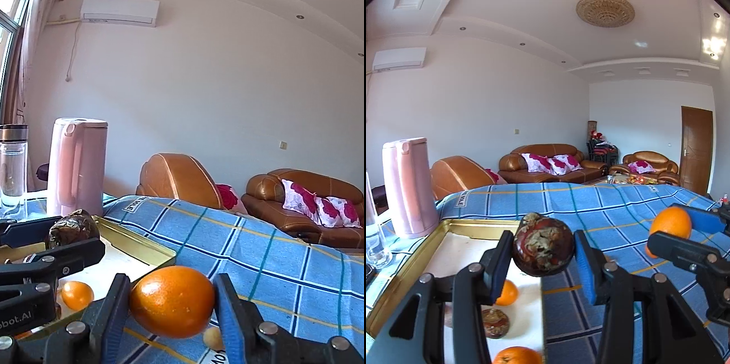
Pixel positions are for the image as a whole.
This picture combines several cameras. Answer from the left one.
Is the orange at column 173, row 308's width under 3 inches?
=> Yes.
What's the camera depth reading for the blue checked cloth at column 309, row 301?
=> The blue checked cloth at column 309, row 301 sits about 13.5 inches away.
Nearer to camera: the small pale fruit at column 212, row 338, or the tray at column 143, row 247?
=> The nearer one is the small pale fruit.
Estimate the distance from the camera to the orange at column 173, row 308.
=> I'd say 3.9 inches.
